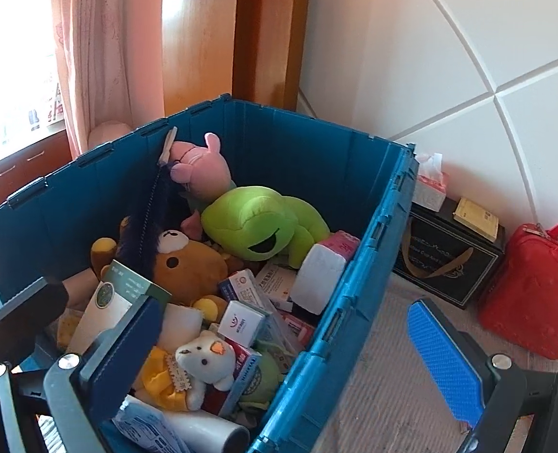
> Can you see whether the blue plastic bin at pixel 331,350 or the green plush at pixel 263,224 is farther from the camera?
The green plush.
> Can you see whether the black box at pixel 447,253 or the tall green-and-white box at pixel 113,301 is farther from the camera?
The black box.
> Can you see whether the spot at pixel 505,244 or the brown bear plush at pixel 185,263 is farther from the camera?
The spot at pixel 505,244.
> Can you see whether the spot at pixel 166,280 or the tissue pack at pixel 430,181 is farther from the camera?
The tissue pack at pixel 430,181.
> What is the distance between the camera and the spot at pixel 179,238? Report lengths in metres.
0.353 metres.
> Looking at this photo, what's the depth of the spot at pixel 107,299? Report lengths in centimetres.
26.5 centimetres.
